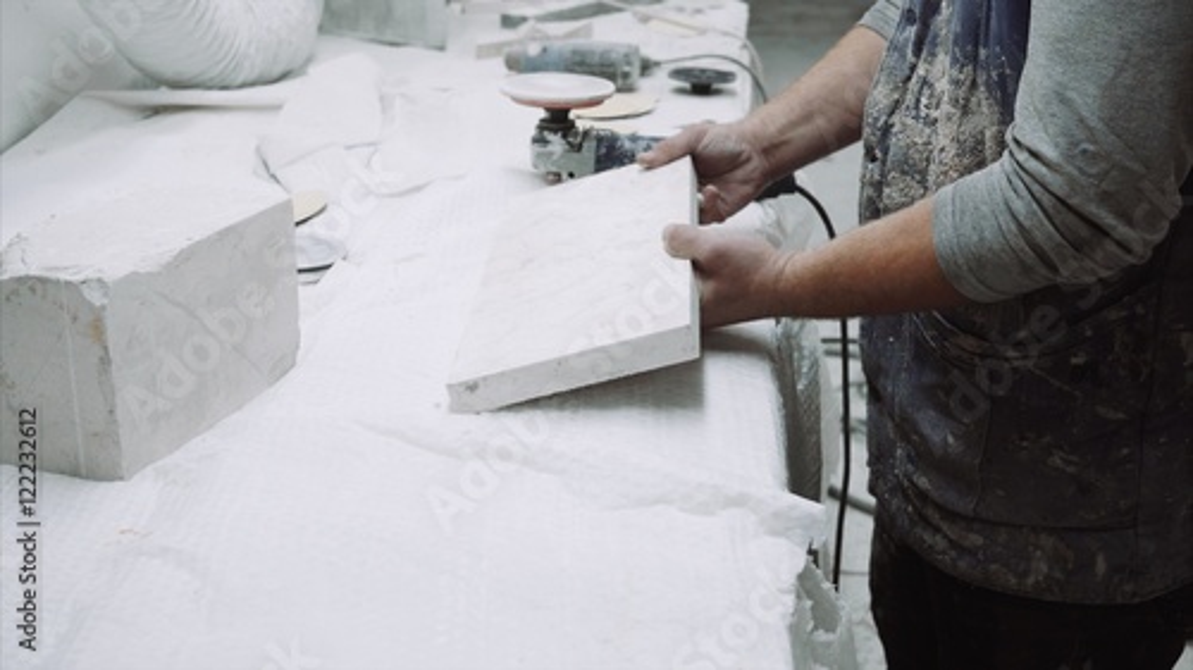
Now find how far the angle grinder at (x=583, y=60) is from pixel (x=988, y=237).
A. 2.80 meters
B. 1.54 meters
C. 5.08 meters
B
How much more remote from the camera is the angle grinder at (x=583, y=60) than pixel (x=988, y=237)?
A. 0.92 meters
B. 3.43 meters
C. 1.42 meters
D. 2.21 meters
C
If I drew a straight line from pixel (x=1046, y=337) to pixel (x=1079, y=20), how long would it be?
A. 0.40 meters
B. 0.19 meters
A
What's the distance from my viewpoint to pixel (x=1079, y=20)?
A. 5.41 meters
B. 0.89 meters
C. 1.63 meters
D. 2.97 meters
C
Please tell me the depth of pixel (x=1046, y=337) as seen from the camera.
A. 3.29 meters
B. 1.09 meters
C. 5.73 meters
D. 1.89 meters
D
